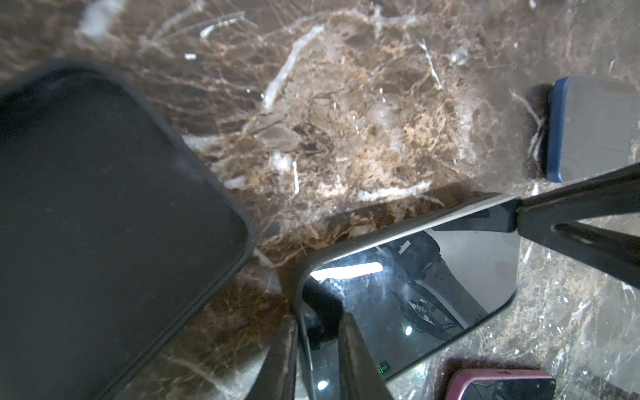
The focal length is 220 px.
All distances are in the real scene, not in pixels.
### How far is pixel (171, 104) from pixel (244, 195)? Roughly is fine. Answer in a sentence.
The distance from pixel (171, 104) to pixel (244, 195) is 4 centimetres.

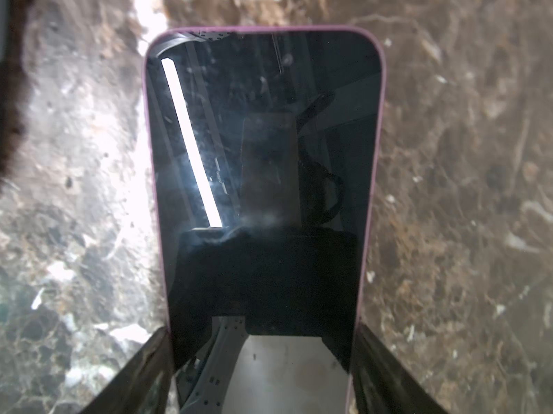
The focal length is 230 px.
### How far is pixel (373, 278) from pixel (312, 111)? Roughly is fine. Answer in a sentence.
The distance from pixel (373, 278) to pixel (312, 111) is 7 centimetres.

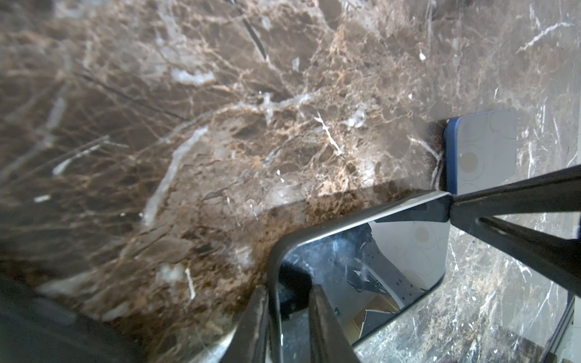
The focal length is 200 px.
### How far is pixel (112, 39) from pixel (138, 107)? Roughly is fine. Answer in a sentence.
The distance from pixel (112, 39) to pixel (138, 107) is 2 centimetres.

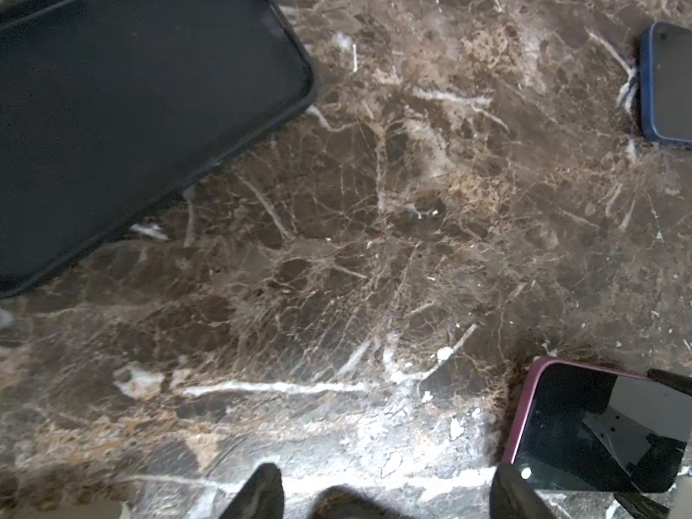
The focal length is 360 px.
### How far is pixel (606, 448) from pixel (210, 437)? Roughly is fine. Answer in a sentence.
The distance from pixel (606, 448) to pixel (210, 437) is 22 centimetres.

